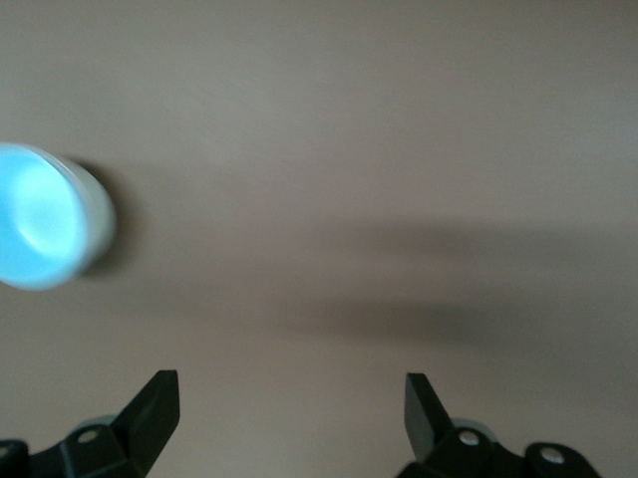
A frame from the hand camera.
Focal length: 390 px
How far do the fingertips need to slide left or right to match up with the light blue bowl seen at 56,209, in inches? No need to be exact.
left 10in
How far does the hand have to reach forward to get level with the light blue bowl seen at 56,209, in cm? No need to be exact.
~22cm
